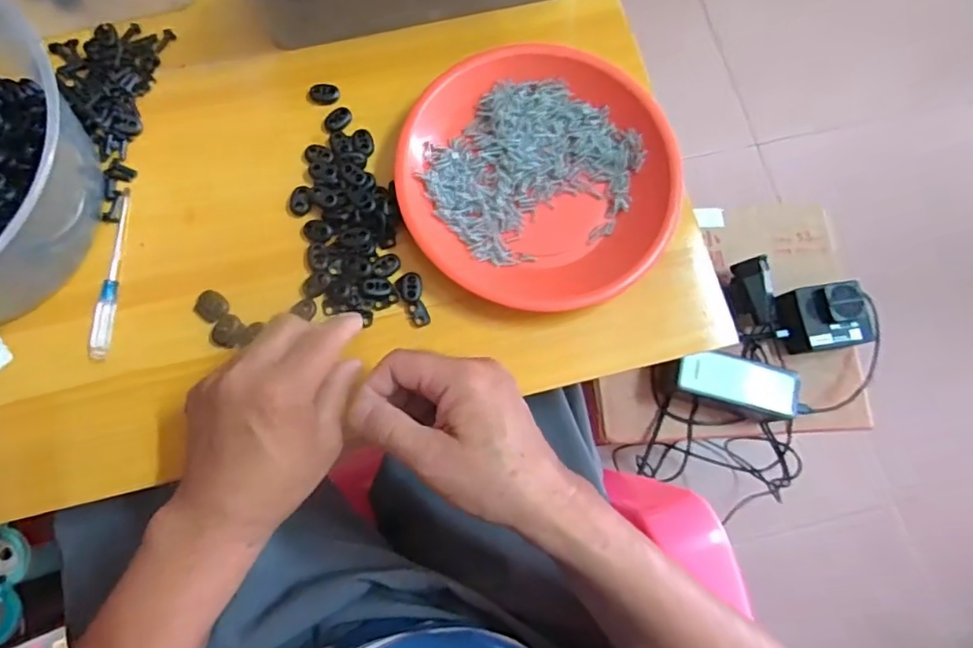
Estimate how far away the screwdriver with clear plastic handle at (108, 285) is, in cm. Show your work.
Opposite edges: (125, 189), (97, 360)
Real size ~ 11.8 cm
Size in pixels = sqrt((125 - 97)**2 + (360 - 189)**2) = 173 px
Focal length ~ 580 px
Distance from the camera = focal length * real size / size in pixels = 580 * 11.8 / 173 = 39.6 cm
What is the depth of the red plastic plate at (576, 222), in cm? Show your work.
Opposite edges: (393, 178), (683, 178)
Real size ~ 20.7 cm
Size in pixels = 683 - 393 = 290 px
Distance from the camera = focal length * real size / size in pixels = 580 * 20.7 / 290 = 41.4 cm
